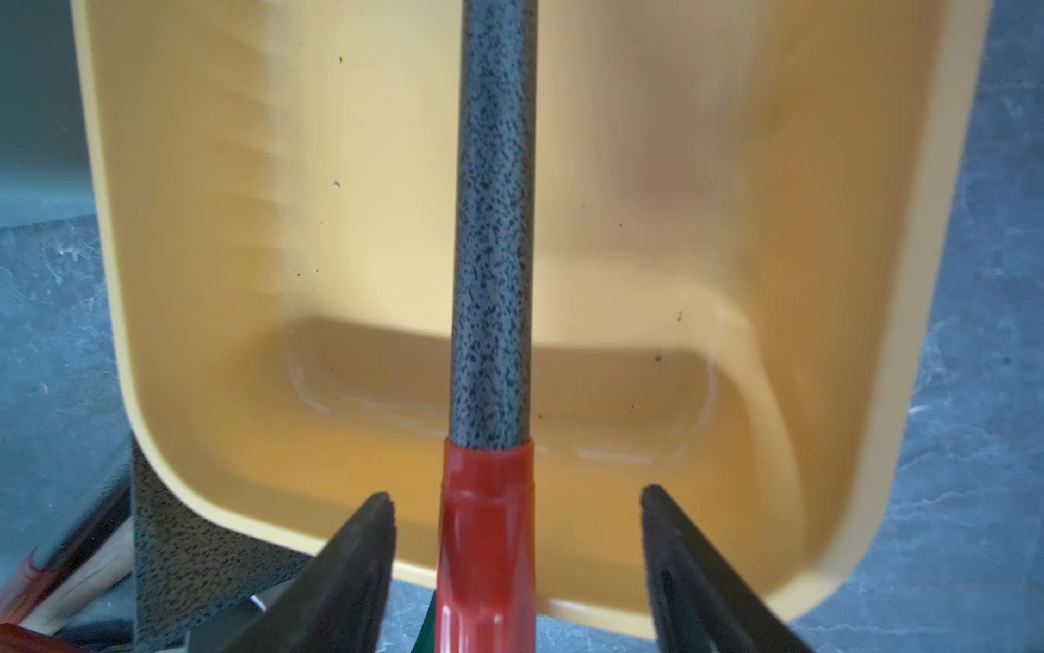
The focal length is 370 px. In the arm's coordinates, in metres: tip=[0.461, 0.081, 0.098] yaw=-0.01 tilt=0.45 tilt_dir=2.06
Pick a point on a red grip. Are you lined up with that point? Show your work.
Red grip: at (487, 581)
Spot straight below the gripper: (515, 524)
Error right in the image ≈ -0.001 m
Error up in the image ≈ 0.001 m
Image right, in the arm's axes = (cos(yaw), sin(yaw)) = (cos(-0.01), sin(-0.01)) = (1.000, -0.010)
Image up, in the arm's axes = (-sin(yaw), cos(yaw)) = (0.010, 1.000)
Move = error right × image right + error up × image up = -0.001 × (1.000, -0.010) + 0.001 × (0.010, 1.000) = (-0.001, 0.001) m
Target = tip + move = (0.461, 0.081) + (-0.001, 0.001) = (0.460, 0.082) m
Distance to move = √((-0.001)² + 0.001²) = 0.001 m
Lined up (within 0.02 m)? 0.001 < 0.02, so yes
